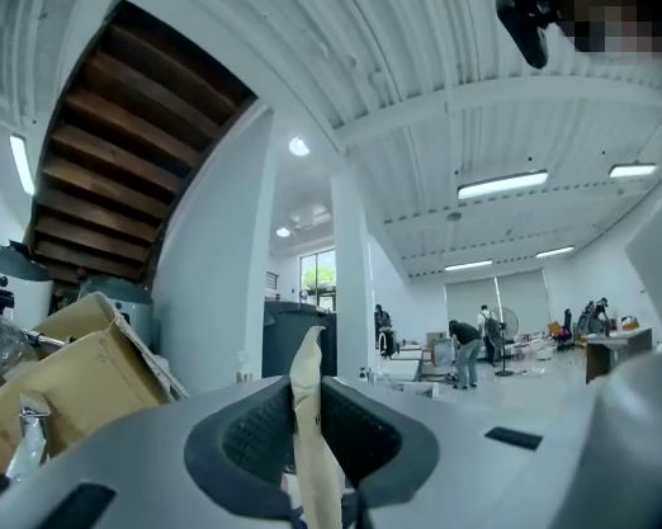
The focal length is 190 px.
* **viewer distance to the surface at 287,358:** 0.921 m
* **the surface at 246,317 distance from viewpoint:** 0.692 m
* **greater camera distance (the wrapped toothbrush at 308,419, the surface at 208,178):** the surface at 208,178
